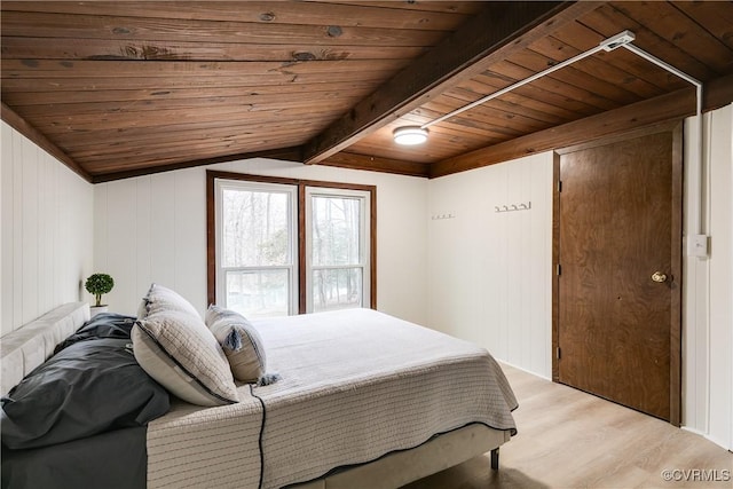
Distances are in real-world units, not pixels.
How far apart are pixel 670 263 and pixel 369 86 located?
2.50 meters

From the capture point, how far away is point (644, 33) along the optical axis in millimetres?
1862

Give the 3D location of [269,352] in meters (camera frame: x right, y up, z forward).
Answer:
(-0.60, -0.67, 2.27)

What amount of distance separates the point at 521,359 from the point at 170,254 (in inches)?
144

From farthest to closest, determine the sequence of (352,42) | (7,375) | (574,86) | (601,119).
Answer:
1. (601,119)
2. (574,86)
3. (352,42)
4. (7,375)

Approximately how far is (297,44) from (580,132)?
2.70 m

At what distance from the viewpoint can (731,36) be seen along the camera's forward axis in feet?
6.32

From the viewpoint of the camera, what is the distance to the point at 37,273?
186 centimetres

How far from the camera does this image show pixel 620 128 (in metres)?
2.93

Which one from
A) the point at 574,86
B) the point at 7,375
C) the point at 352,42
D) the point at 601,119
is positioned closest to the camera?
the point at 7,375

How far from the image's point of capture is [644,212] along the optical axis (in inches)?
110

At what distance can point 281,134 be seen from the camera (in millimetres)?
3215

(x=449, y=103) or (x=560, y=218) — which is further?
(x=560, y=218)

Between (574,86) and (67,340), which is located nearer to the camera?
(67,340)

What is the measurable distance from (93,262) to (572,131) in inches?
171

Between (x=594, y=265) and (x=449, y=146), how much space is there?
1.88 meters

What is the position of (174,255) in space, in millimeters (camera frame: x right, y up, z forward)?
(-1826, -109, 3471)

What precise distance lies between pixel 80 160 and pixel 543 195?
3.88 metres

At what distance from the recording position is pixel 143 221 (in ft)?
11.0

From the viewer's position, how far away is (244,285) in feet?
12.6

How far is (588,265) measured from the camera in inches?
125

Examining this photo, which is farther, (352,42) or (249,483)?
(352,42)

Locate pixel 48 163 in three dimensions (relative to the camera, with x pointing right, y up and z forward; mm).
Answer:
(-1798, 460, 2062)
